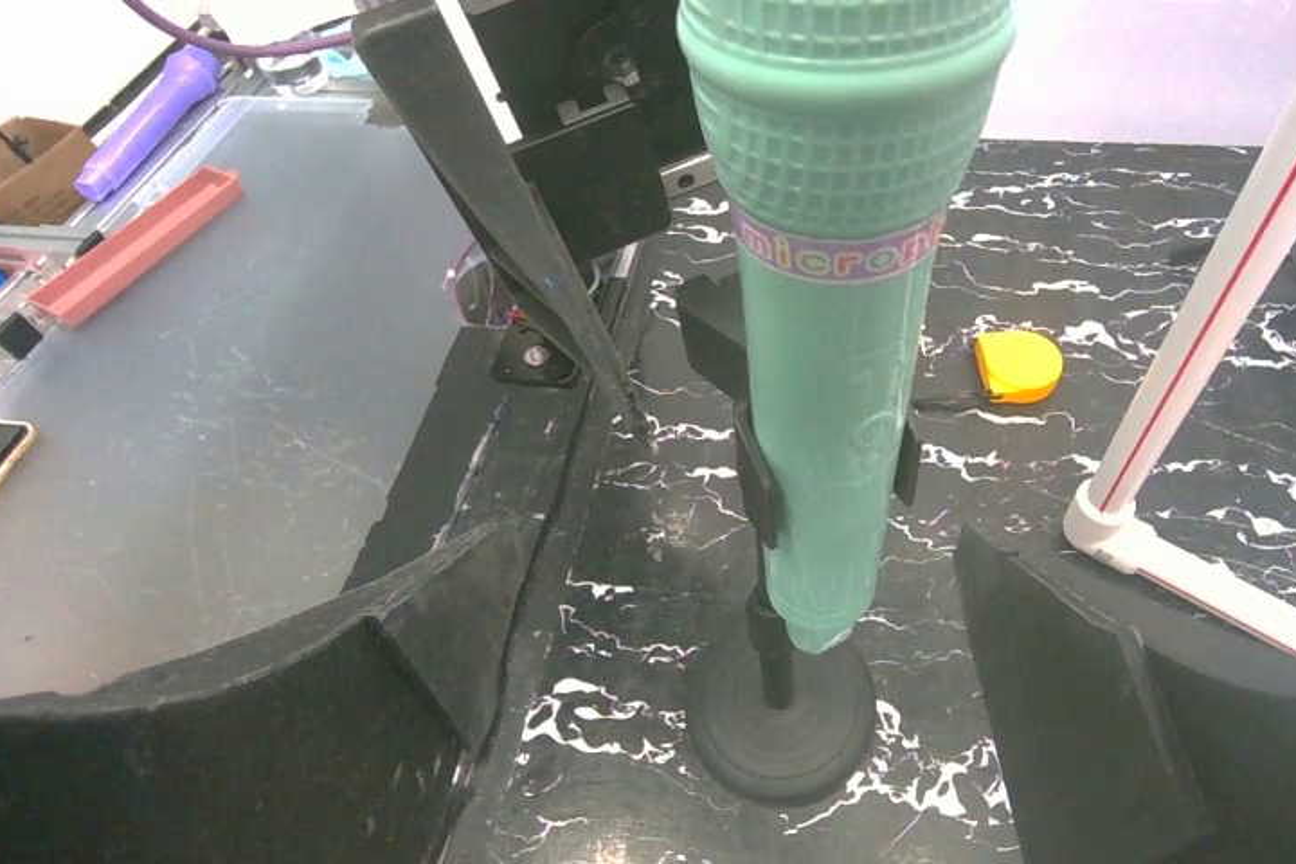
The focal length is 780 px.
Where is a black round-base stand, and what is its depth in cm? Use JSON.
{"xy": [780, 701], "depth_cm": 42.8}
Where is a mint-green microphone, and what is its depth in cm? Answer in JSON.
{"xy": [843, 85], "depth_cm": 9.8}
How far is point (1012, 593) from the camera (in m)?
0.119
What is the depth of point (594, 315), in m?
0.213
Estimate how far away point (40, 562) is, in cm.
54.3
